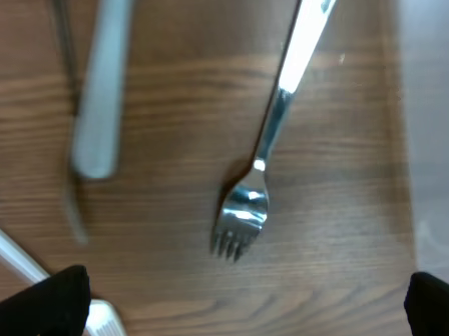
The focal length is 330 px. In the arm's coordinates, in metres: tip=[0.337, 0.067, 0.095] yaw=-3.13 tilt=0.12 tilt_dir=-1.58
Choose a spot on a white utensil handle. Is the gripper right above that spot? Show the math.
White utensil handle: pixel (95, 147)
Going straight down, the gripper lands at: (248, 164)
Error right in the picture ~ -0.089 m
Error up in the picture ~ 0.010 m
Picture right, in the arm's axes = (cos(yaw), sin(yaw)) = (cos(-3.13), sin(-3.13)) = (-1.000, -0.012)
Picture up, in the arm's axes = (-sin(yaw), cos(yaw)) = (0.012, -1.000)
Move = error right * picture right + error up * picture up = -0.089 * (-1.000, -0.012) + 0.010 * (0.012, -1.000) = (0.089, -0.009) m
Target = tip + move = (0.337, 0.067) + (0.089, -0.009) = (0.426, 0.058) m
Distance to move = sqrt(0.089**2 + (-0.009)**2) = 0.089 m
Lined up (within 0.02 m)? 0.089 >= 0.02, so no
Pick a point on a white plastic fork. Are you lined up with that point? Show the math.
White plastic fork: pixel (104, 327)
Going straight down, the gripper lands at: (248, 164)
Error right in the picture ~ -0.104 m
Error up in the picture ~ -0.128 m
Picture right, in the arm's axes = (cos(yaw), sin(yaw)) = (cos(-3.13), sin(-3.13)) = (-1.000, -0.012)
Picture up, in the arm's axes = (-sin(yaw), cos(yaw)) = (0.012, -1.000)
Move = error right * picture right + error up * picture up = -0.104 * (-1.000, -0.012) + (-0.128) * (0.012, -1.000) = (0.102, 0.129) m
Target = tip + move = (0.337, 0.067) + (0.102, 0.129) = (0.439, 0.196) m
Distance to move = sqrt(0.102**2 + 0.129**2) = 0.164 m
Lined up (within 0.02 m)? 0.164 >= 0.02, so no
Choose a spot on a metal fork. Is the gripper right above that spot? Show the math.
Metal fork: pixel (245, 204)
Going straight down, the gripper lands at: (248, 164)
Error right in the picture ~ -0.002 m
Error up in the picture ~ -0.026 m
Picture right, in the arm's axes = (cos(yaw), sin(yaw)) = (cos(-3.13), sin(-3.13)) = (-1.000, -0.012)
Picture up, in the arm's axes = (-sin(yaw), cos(yaw)) = (0.012, -1.000)
Move = error right * picture right + error up * picture up = -0.002 * (-1.000, -0.012) + (-0.026) * (0.012, -1.000) = (0.002, 0.026) m
Target = tip + move = (0.337, 0.067) + (0.002, 0.026) = (0.339, 0.093) m
Distance to move = sqrt(0.002**2 + 0.026**2) = 0.026 m
Lined up (within 0.02 m)? 0.026 >= 0.02, so no
